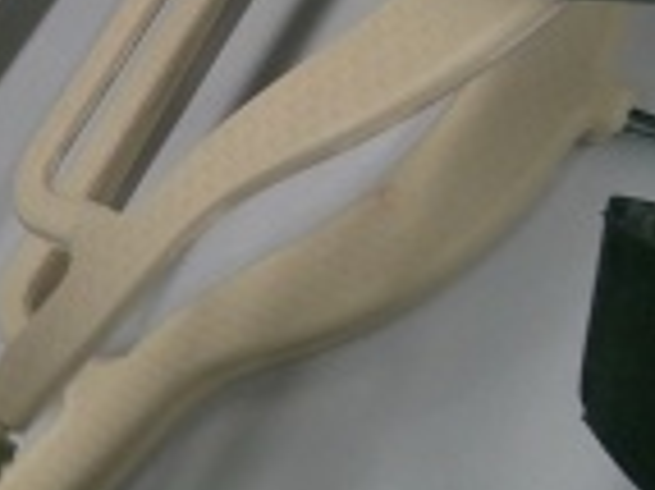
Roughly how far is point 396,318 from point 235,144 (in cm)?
5.8

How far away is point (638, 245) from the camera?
0.314 feet

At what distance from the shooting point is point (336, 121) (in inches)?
4.30

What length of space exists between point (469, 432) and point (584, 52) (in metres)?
0.06

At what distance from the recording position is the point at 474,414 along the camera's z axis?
155mm

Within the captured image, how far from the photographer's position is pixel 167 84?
179 millimetres

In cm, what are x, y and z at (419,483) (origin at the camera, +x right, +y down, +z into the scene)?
(1.2, 3.4, 15.2)

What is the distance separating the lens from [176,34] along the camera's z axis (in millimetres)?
183

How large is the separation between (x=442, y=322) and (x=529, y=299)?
0.01 meters

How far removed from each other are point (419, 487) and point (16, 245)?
7.8 cm

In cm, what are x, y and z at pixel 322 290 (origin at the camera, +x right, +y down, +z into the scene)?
(-0.1, 0.7, 15.9)

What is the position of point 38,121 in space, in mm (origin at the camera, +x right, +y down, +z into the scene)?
(-54, -23, 179)

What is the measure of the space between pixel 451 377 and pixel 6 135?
0.09m

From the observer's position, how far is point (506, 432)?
0.15 meters

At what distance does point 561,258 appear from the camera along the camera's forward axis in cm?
16.2

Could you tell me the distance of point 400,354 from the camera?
0.16 meters

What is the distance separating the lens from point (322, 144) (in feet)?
0.36
